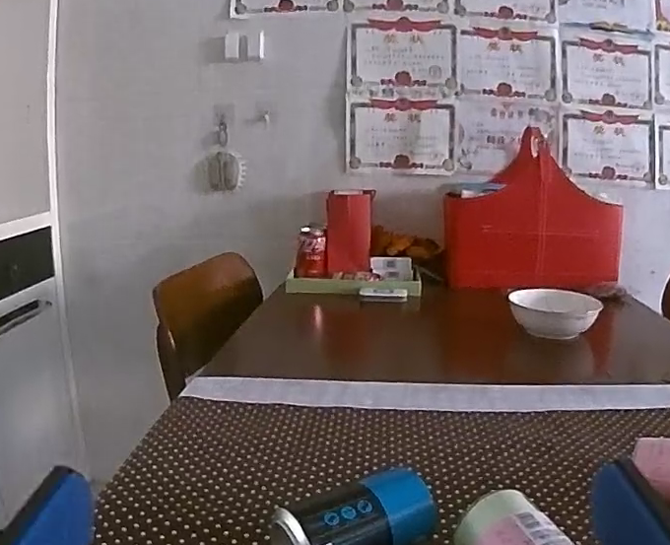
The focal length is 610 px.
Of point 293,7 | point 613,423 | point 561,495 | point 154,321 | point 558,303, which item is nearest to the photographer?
point 561,495

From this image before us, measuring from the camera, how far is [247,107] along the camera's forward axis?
5.098 ft

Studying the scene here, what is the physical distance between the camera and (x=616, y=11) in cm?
140.4

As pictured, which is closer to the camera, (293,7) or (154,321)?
(293,7)

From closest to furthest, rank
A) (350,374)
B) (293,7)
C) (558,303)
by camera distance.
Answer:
1. (350,374)
2. (558,303)
3. (293,7)

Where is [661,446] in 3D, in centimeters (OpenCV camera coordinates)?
(30.7, 16.1, 49.3)

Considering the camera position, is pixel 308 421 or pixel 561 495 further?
pixel 308 421

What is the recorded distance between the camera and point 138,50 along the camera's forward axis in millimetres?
1546

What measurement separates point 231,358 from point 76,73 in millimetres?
1128

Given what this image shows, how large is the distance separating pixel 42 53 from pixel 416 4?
106.2cm

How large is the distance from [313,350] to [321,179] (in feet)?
2.364

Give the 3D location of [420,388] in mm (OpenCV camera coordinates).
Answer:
(113, 154, 791)

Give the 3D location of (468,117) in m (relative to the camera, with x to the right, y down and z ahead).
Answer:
(0.343, -0.401, 1.505)

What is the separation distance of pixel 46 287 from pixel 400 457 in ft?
4.450

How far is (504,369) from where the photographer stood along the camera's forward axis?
2.832 feet

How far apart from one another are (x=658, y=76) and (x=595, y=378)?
105.1cm

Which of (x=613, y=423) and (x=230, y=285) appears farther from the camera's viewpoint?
(x=230, y=285)

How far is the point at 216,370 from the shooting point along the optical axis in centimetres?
86.6

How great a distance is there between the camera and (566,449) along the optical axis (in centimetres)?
61.2

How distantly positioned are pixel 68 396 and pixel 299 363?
3.781 feet

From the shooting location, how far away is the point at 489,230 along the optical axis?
1.351m

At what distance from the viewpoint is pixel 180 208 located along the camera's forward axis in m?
1.623

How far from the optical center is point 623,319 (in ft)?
3.642
